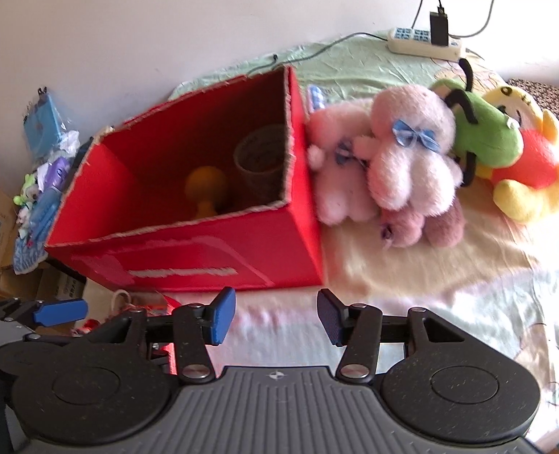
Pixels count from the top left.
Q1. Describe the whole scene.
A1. An open, worn red box sits on a pale, patterned surface, with a dark round object and a small orange-brown item inside. Plush toys in pink, green, yellow and red are gathered to its right, and a white power strip with a black plug lies behind them. Black gripper parts fill the bottom of the view, and assorted colourful items are piled at the left edge.

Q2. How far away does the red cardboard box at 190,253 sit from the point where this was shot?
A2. The red cardboard box at 190,253 sits about 200mm away.

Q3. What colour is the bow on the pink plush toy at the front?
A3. The bow is blue.

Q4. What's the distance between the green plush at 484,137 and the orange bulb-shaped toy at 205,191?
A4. Approximately 292mm.

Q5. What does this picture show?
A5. A black gripper reaches toward a surface holding an open red box, with several plush toys beside it.

